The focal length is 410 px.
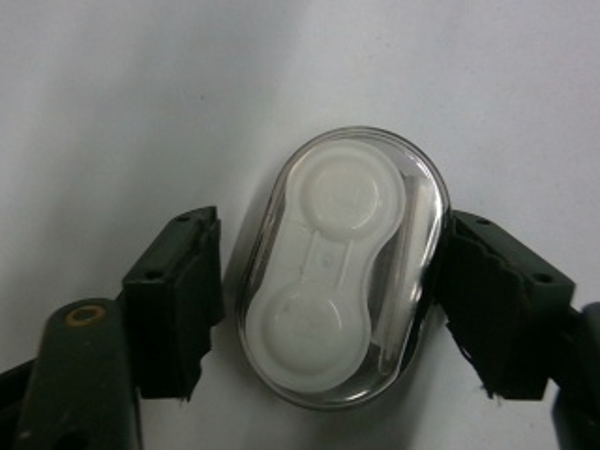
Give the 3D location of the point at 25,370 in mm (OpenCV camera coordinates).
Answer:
(-42, 22, 60)

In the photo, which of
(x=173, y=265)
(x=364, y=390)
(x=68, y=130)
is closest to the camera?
(x=173, y=265)

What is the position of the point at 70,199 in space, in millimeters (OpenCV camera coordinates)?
(-62, -7, 108)

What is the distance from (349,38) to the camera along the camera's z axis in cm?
11.6

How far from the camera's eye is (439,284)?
0.091m

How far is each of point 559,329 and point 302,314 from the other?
0.047m

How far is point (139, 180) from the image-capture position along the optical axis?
0.109 meters

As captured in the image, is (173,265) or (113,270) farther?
(113,270)

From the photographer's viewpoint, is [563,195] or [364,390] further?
[563,195]

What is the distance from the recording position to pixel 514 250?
0.245 feet

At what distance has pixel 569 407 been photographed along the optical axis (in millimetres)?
62

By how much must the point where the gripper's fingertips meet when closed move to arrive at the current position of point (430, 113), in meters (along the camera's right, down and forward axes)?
(0.029, -0.039, 0.001)

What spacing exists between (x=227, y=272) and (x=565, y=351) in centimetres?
7.5

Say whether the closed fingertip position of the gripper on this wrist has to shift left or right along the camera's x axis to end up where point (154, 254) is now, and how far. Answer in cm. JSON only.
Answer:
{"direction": "left", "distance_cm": 3.3}

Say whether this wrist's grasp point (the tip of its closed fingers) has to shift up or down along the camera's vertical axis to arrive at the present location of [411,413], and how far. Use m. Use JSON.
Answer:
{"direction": "down", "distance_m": 0.041}

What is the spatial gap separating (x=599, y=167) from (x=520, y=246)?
0.060 m

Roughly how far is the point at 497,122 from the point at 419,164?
34mm

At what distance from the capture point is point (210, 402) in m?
0.103

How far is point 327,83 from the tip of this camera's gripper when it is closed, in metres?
0.047

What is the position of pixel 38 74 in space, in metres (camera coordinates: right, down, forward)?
(-0.073, -0.042, 0.112)

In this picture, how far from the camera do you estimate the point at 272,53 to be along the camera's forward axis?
0.377ft

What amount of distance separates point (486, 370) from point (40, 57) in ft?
0.444

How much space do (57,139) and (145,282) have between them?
2.77 inches

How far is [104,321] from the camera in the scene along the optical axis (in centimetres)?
6.1

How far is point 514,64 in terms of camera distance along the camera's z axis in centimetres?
11.7

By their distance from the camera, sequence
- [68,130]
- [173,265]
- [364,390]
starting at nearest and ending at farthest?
[173,265]
[364,390]
[68,130]

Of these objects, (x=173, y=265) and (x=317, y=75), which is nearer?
(x=173, y=265)
